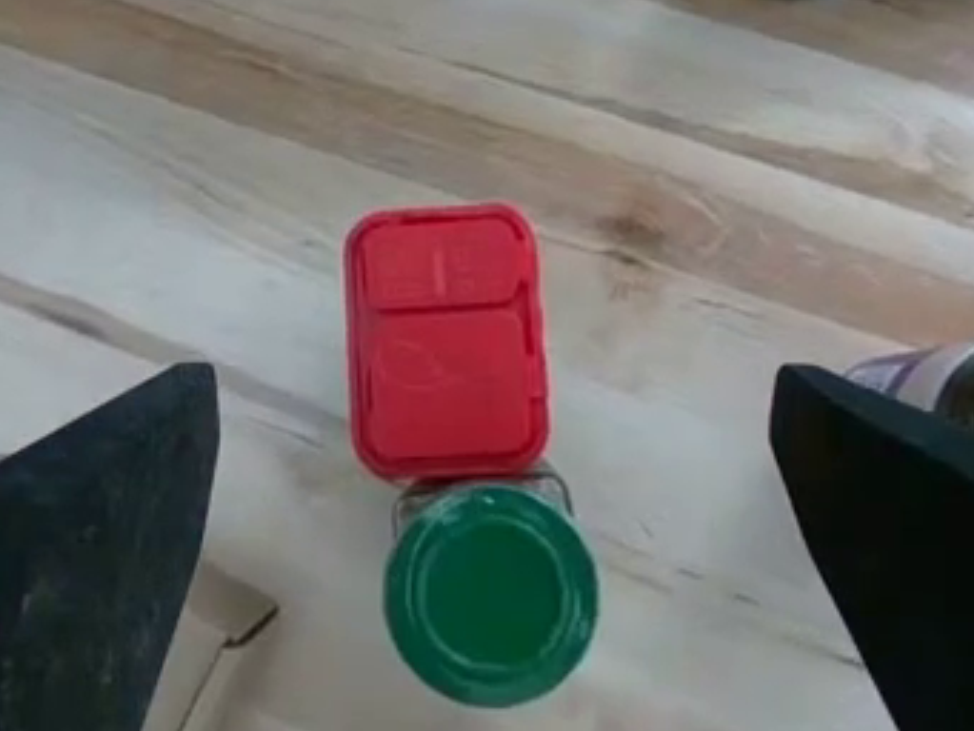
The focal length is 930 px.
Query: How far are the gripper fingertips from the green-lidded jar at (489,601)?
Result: 98 mm
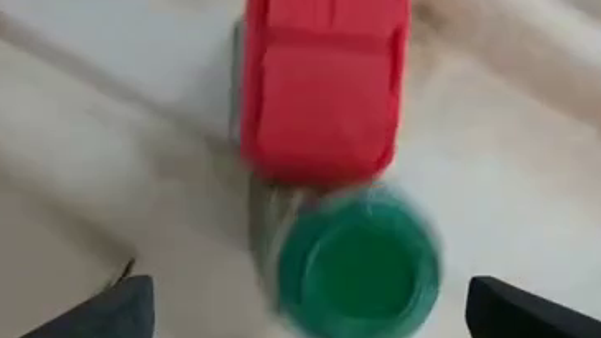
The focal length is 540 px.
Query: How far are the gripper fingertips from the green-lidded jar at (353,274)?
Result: 31 mm
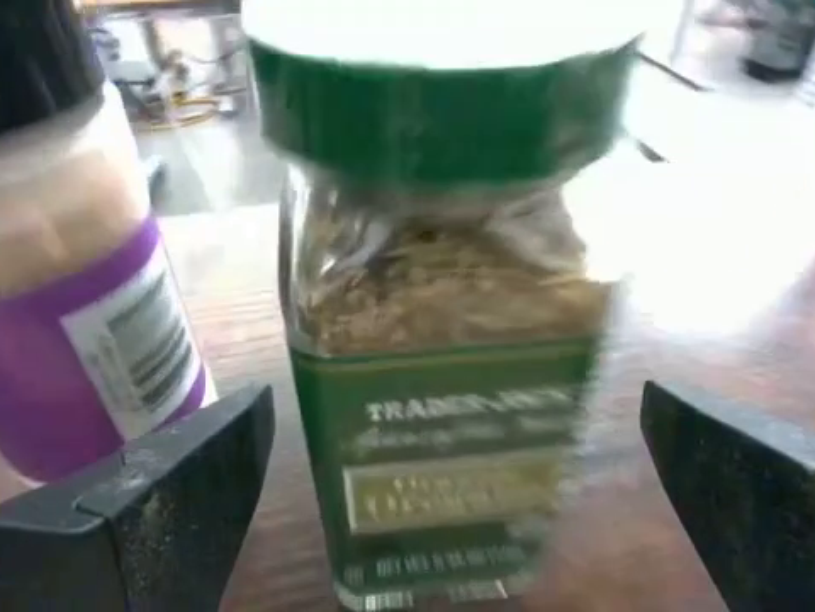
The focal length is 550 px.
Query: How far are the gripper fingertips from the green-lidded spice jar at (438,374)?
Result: 36 mm
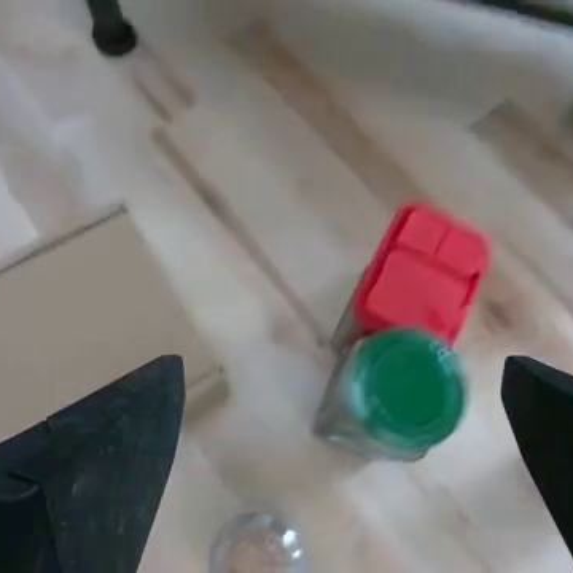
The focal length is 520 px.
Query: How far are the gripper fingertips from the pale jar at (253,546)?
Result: 139 mm
